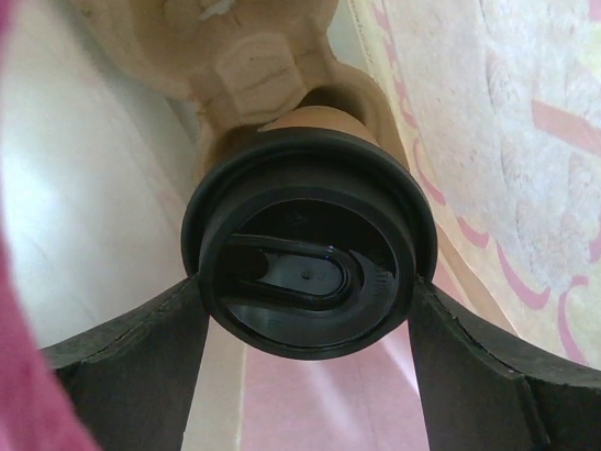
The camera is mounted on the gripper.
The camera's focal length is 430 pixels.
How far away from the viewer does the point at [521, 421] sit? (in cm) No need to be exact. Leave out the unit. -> 6
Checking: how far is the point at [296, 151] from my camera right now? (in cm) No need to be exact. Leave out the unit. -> 13
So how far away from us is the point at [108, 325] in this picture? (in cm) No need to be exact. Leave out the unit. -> 10
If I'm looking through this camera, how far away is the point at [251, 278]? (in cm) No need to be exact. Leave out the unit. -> 14
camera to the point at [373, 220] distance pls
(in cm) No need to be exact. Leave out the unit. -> 13
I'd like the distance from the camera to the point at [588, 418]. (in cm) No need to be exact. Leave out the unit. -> 5
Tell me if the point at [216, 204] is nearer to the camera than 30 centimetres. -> Yes
